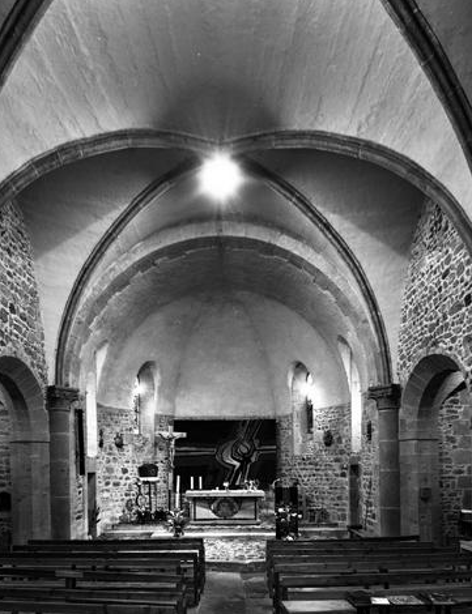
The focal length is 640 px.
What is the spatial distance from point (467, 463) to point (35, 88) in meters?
14.1

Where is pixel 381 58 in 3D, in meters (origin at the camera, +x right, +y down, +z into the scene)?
(2.07, -3.54, 9.28)

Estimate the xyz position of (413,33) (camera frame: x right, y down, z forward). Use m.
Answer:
(2.20, -3.39, 8.08)

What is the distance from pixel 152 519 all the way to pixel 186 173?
12149 mm

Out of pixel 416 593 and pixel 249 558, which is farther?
pixel 249 558

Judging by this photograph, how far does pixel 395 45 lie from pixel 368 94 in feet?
3.86

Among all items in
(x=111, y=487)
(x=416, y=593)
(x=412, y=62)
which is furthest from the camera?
(x=111, y=487)

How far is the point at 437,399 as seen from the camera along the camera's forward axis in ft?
47.9

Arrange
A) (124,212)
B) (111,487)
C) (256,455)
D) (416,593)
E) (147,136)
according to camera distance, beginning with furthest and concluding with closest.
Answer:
(256,455), (111,487), (124,212), (147,136), (416,593)

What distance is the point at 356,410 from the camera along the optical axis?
1973 centimetres

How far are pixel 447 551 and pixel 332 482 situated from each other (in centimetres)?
1102

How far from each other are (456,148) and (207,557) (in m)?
10.3

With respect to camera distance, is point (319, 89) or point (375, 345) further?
point (375, 345)

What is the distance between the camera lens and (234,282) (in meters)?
21.1

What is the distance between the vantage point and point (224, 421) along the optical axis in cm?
2456

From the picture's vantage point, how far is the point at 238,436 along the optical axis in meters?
24.1

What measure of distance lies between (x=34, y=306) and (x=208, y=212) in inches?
193

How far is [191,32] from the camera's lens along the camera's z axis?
9129mm

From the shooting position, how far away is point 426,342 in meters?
13.1

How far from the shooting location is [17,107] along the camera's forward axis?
31.5ft

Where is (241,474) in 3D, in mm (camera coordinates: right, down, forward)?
(197, 6314, 23821)

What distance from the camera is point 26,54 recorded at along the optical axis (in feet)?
29.1

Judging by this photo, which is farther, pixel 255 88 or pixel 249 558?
pixel 249 558
